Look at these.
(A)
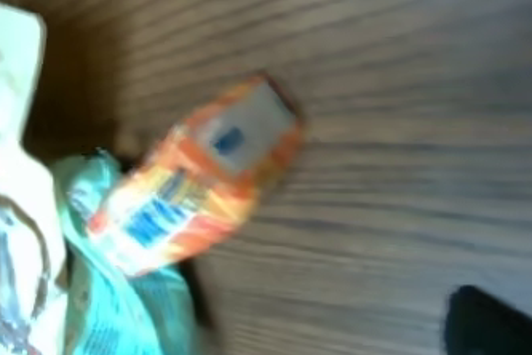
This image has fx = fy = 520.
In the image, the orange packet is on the left.
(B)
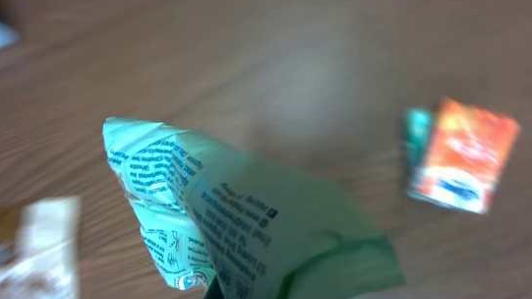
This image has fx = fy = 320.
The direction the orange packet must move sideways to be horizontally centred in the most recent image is left.
